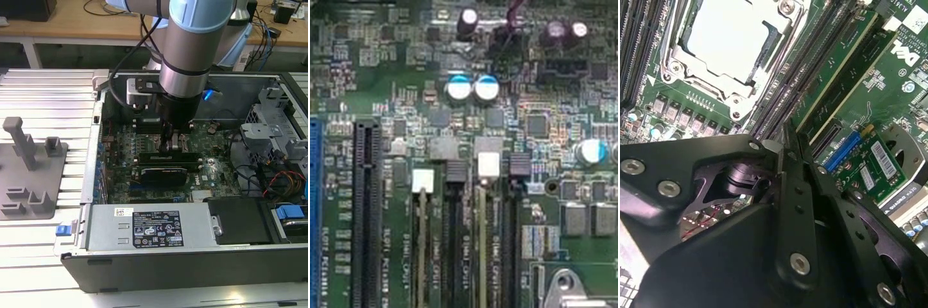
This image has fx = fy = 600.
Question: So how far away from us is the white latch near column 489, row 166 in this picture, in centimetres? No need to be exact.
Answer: about 19 cm

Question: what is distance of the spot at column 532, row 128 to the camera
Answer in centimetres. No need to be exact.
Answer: about 21 cm

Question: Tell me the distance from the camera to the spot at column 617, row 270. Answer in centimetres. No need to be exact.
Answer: about 21 cm

